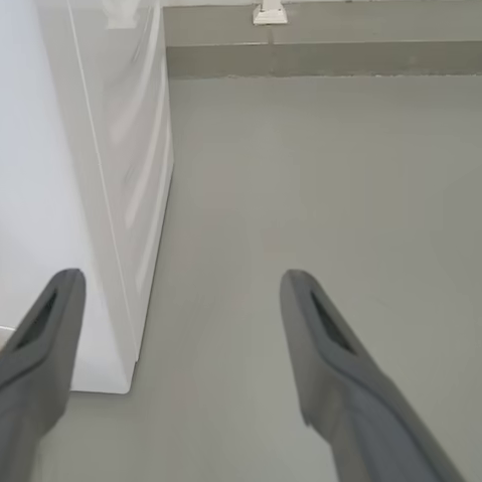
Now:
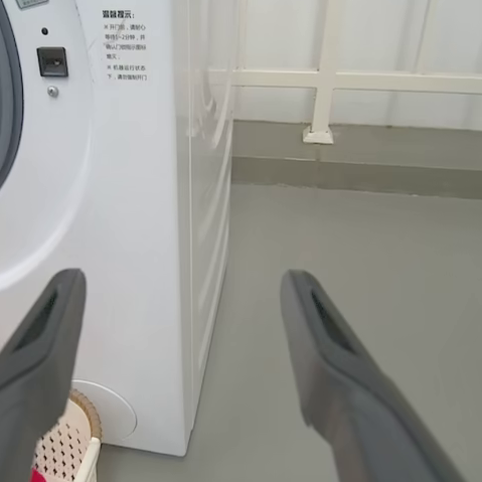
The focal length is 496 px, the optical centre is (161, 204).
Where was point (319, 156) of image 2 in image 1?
[272, 38]
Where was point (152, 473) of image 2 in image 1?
[94, 412]
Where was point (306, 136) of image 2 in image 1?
[256, 16]
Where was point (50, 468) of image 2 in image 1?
out of view
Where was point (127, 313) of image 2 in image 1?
[22, 240]
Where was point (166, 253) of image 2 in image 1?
[53, 156]
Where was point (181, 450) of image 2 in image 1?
[122, 387]
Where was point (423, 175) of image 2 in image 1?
[386, 51]
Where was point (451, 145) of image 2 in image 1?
[416, 16]
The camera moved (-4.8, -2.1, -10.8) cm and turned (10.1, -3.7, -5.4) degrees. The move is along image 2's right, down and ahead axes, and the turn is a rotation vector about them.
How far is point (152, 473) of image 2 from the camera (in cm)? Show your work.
In image 1: (94, 412)
Lens distortion: small
Without the rotation = (94, 412) rotated by (-10.1, 3.7, 5.4) degrees = (96, 515)
Shift in x = 96 - 152 = -56 px
Pixels from centre = 96 - 161 = -65 px
Depth = (focal length × move right - pixels from centre × move ahead) / shift = (496 × (-4.8) - (-65) × (-10.8)) / (-56) = (-2380.8 - 702) / (-56) = -3082.8 / (-56) = 55.1 cm
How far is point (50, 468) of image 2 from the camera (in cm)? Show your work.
In image 1: out of view, so can't triangulate
Depth by eye ≈ 53.3 cm
